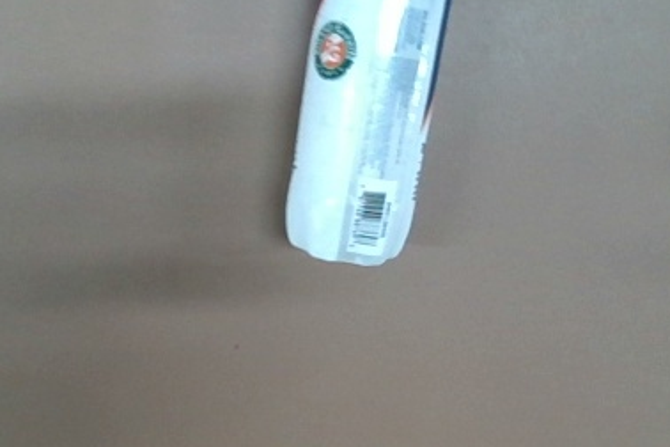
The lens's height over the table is 441 mm.
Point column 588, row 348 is 0 mm above the table.
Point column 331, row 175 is 68 mm above the table.
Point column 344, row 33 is 68 mm above the table.
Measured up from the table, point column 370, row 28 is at 72 mm.
